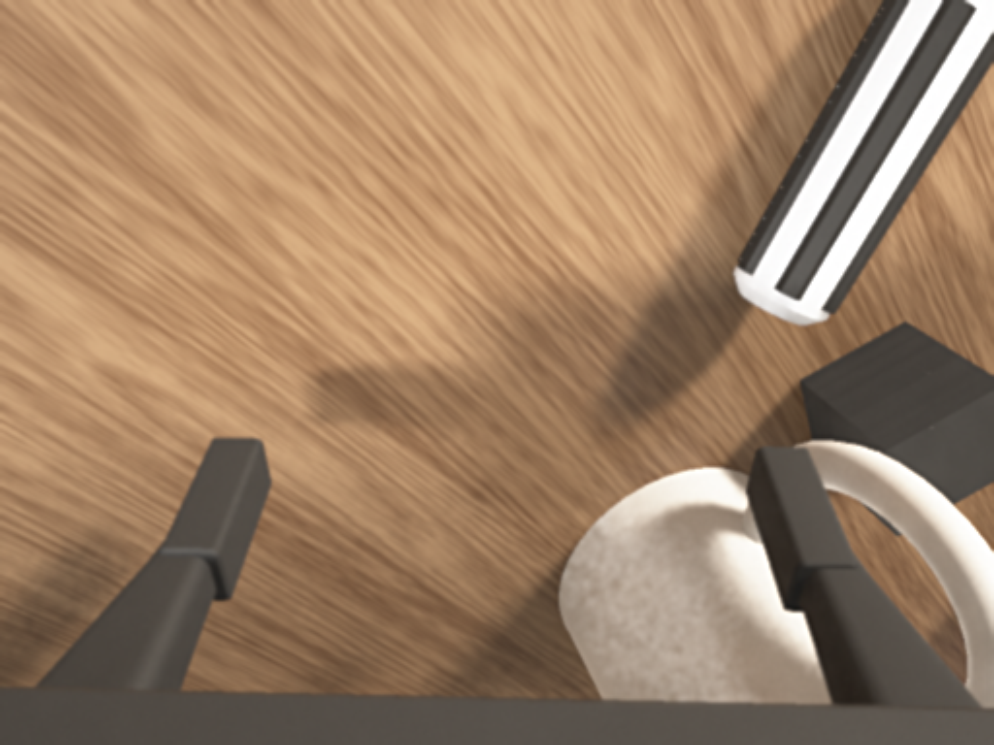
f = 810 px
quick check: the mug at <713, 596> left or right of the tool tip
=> Right, that's it.
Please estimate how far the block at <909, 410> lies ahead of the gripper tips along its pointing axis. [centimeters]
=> Around 4.0 cm to go.
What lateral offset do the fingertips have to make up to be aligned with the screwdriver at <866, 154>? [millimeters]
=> 66 mm right, approximately.
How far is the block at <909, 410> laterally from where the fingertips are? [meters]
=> I'd say 0.091 m right.
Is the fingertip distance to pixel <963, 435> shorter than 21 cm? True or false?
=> true
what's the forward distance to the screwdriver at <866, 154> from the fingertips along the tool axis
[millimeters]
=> Estimated 41 mm.
